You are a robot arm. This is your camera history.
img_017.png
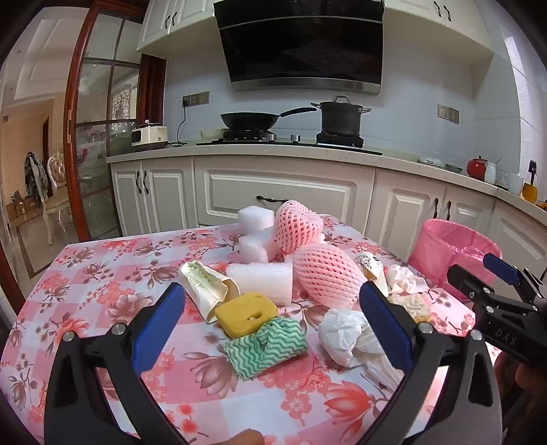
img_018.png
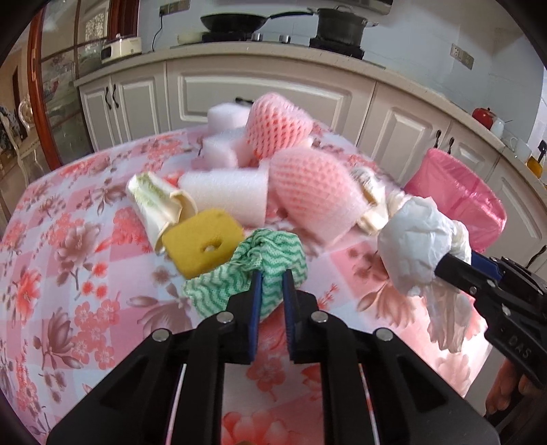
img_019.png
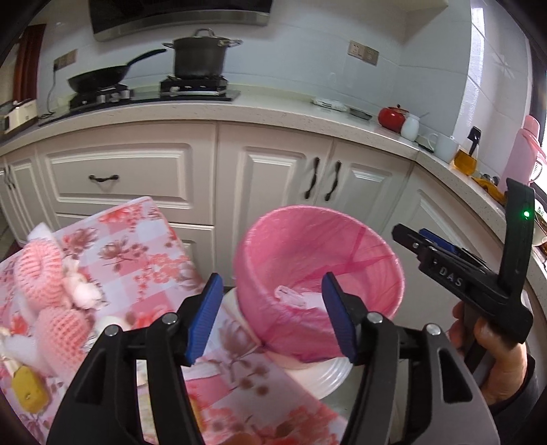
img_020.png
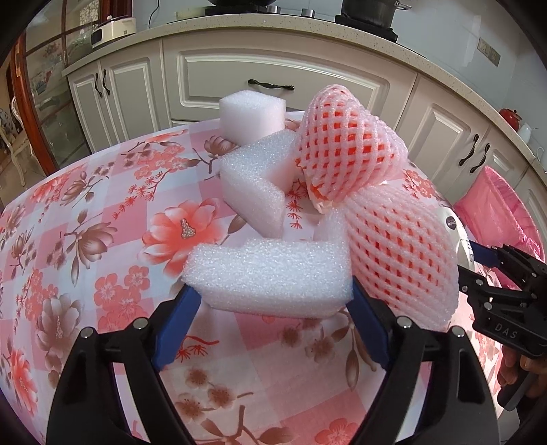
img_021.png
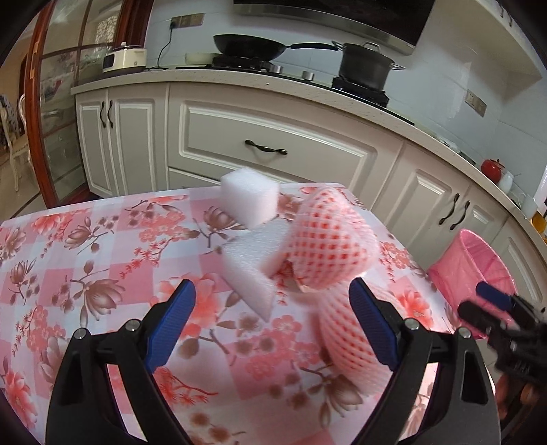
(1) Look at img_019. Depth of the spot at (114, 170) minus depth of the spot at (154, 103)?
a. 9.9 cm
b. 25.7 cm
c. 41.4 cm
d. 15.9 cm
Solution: a
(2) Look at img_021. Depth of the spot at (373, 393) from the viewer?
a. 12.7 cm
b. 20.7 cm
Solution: a
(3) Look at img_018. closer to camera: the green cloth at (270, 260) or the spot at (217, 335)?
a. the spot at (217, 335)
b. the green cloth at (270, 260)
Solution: a
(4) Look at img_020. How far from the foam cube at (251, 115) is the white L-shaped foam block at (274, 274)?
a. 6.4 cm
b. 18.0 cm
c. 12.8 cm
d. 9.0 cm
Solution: b
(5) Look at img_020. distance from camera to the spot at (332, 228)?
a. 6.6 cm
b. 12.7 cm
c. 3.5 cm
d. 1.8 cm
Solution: b
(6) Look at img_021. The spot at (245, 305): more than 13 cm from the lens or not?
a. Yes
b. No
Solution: a
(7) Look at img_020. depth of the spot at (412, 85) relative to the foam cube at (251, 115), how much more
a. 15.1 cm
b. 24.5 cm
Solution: a
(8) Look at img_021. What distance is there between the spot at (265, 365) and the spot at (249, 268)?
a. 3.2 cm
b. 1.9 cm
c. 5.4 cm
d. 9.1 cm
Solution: d
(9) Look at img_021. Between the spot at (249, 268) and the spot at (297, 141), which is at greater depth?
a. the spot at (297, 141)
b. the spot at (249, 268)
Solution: a
